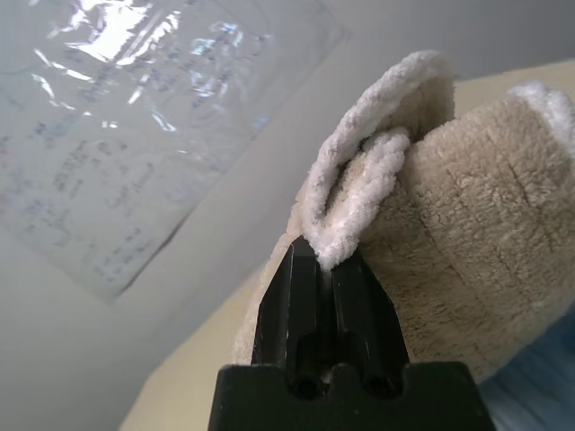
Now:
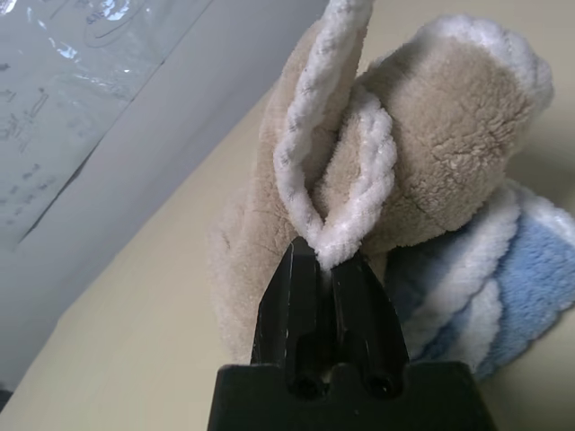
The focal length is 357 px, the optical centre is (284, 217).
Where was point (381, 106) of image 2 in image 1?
moved
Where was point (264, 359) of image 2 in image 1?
on the gripper
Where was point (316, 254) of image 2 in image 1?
moved
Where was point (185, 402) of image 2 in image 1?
out of view
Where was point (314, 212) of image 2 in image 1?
moved
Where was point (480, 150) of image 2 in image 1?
moved
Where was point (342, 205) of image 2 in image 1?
moved
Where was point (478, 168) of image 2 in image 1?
moved
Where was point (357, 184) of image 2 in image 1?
moved
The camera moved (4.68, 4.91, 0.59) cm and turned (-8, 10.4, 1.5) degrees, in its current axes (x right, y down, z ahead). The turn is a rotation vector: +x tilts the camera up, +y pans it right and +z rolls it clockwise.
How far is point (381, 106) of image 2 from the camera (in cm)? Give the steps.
Same point in image 1: it moved, so can't triangulate
Depth by eye ≈ 11.6 cm
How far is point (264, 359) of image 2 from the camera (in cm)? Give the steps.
Same point in image 1: it moves with the camera, so can't triangulate
Depth by eye ≈ 8.3 cm
